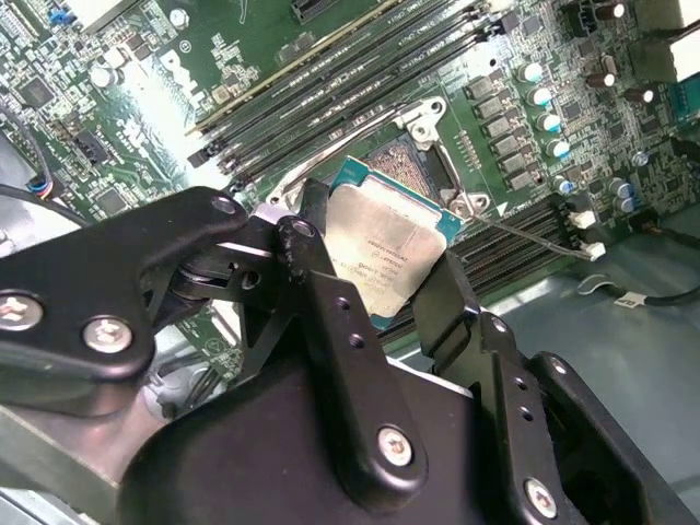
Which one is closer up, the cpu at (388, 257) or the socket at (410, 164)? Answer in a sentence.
The nearer one is the cpu.
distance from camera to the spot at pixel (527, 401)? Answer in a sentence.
It's 9 cm away.
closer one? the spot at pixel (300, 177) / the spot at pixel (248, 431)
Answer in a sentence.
The spot at pixel (248, 431) is nearer the lens.
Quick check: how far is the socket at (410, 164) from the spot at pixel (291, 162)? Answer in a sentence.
I get 6 cm.
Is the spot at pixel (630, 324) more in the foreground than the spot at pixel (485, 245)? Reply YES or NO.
YES
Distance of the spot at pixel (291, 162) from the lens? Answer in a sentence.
I'd estimate 22 cm.
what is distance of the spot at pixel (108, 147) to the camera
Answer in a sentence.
It's roughly 22 cm from the lens.
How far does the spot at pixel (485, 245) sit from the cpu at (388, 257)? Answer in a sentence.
That's roughly 12 cm.
